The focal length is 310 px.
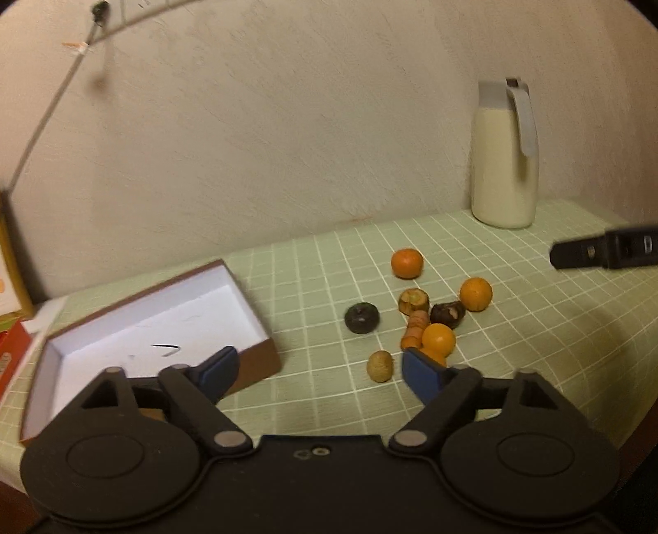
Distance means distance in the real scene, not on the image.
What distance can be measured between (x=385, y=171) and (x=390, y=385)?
16.11 inches

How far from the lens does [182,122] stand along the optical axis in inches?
17.28

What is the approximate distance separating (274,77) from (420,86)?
0.26 m

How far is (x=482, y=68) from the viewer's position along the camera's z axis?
44.3 centimetres

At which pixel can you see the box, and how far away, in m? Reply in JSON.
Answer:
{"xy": [123, 328], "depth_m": 0.388}

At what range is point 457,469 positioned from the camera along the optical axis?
48 millimetres

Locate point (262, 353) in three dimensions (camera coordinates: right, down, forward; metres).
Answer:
(-0.056, 0.070, 0.276)

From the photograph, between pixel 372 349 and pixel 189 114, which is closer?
pixel 372 349

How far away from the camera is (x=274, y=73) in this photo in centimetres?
42.4

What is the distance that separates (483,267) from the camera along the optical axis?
39.7 cm

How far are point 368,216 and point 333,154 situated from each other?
140mm

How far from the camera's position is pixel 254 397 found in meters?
0.27

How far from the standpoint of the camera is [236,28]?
368 mm

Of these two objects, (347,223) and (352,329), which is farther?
(347,223)

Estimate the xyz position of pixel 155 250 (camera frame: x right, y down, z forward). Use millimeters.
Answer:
(-334, -56, 545)

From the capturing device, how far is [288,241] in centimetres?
54.7

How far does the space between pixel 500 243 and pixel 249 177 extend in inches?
17.51

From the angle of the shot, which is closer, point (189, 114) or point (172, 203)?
point (189, 114)
